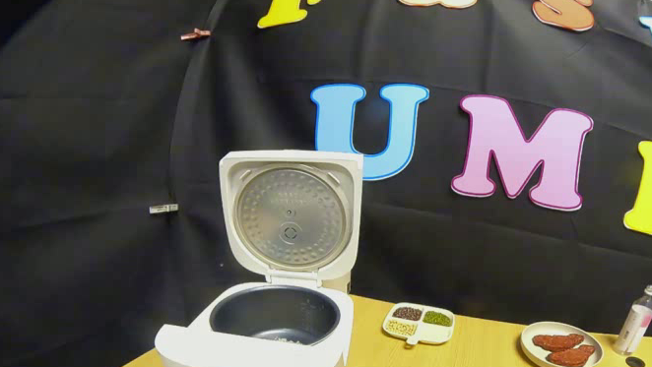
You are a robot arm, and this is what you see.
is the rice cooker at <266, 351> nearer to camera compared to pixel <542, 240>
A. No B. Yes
B

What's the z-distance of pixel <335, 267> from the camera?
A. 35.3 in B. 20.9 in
B

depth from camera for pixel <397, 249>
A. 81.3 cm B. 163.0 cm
A

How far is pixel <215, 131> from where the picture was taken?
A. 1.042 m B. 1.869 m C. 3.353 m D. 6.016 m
A

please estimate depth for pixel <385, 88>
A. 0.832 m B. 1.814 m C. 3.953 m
A

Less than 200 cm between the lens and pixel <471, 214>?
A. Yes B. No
A

